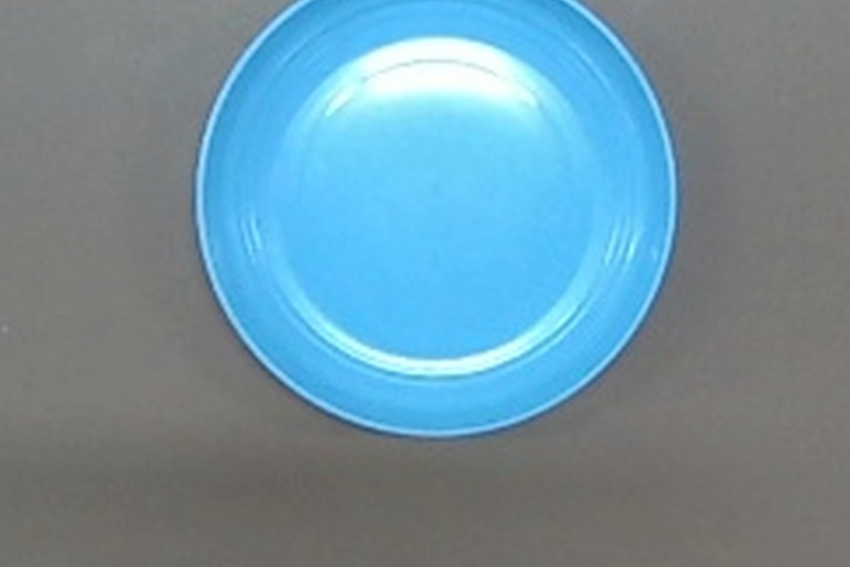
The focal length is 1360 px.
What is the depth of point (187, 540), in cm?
59.2
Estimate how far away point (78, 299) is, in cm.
57.9
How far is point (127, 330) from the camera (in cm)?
58.1
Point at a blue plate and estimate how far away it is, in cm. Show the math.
Position in the image: (431, 173)
Opposite edges: (201, 197), (673, 197)
Apparent span = 673 - 201 = 472 px
Physical span ≈ 19.6 cm
Distance = focal length × physical span / apparent span = 1360 × 19.6 / 472 = 56.5 cm
